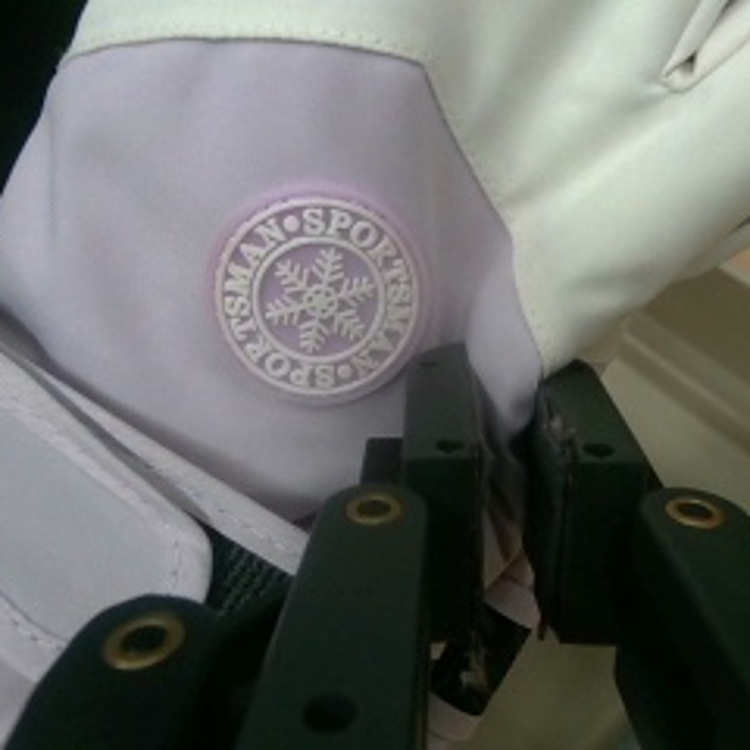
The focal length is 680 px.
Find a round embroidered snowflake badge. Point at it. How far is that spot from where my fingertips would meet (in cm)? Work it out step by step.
Where the fingertips would meet: at (480, 426), depth ≈ 11.2 cm
Round embroidered snowflake badge: at (320, 307), depth ≈ 9.4 cm
Forward = object depth − fingertip depth = 9.4 − 11.2 = -1.8 cm
Right of the fingertips ≈ -2.3 cm
Down from the fingertips ≈ -1.8 cm
Total distance = √(forward² + right² + down²) = √((-1.8)² + (-2.3)² + (-1.8)²) = 3.4 cm
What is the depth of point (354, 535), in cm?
6.6
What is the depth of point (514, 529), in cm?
9.7
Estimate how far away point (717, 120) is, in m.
0.085
